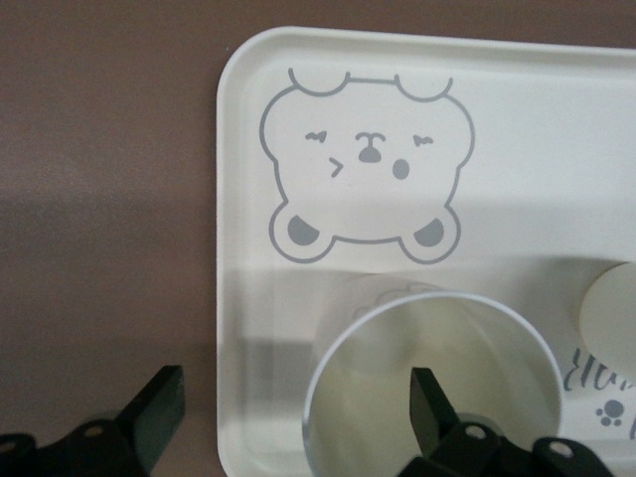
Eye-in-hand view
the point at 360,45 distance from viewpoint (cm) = 17.5
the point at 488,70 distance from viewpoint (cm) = 18.5
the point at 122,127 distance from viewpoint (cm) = 17.7
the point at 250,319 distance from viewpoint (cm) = 18.5
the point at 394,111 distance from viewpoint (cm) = 18.3
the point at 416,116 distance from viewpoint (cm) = 18.4
